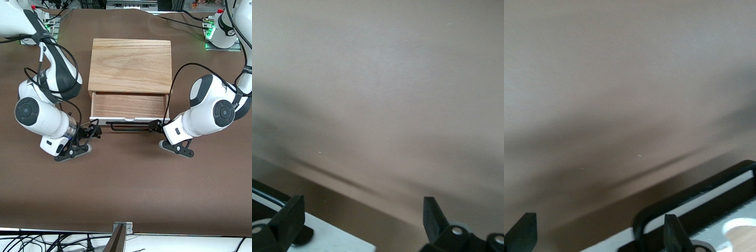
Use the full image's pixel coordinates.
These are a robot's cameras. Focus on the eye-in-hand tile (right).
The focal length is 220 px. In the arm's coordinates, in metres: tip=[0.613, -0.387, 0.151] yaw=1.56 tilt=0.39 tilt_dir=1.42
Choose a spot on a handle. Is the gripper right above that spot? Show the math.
Handle: at (697, 207)
Spot straight below the gripper: (566, 166)
Error right in the image ≈ 0.123 m
Error up in the image ≈ -0.031 m
Image right, in the arm's axes = (cos(yaw), sin(yaw)) = (cos(1.56), sin(1.56)) = (0.011, 1.000)
Image up, in the arm's axes = (-sin(yaw), cos(yaw)) = (-1.000, 0.011)
Move = error right · image right + error up · image up = 0.123 · (0.011, 1.000) + (-0.031) · (-1.000, 0.011) = (0.032, 0.123) m
Target = tip + move = (0.613, -0.387) + (0.032, 0.123) = (0.645, -0.264) m
Distance to move = √(0.032² + 0.123²) = 0.127 m
Lined up (within 0.02 m)? 0.127 ≥ 0.02, so no
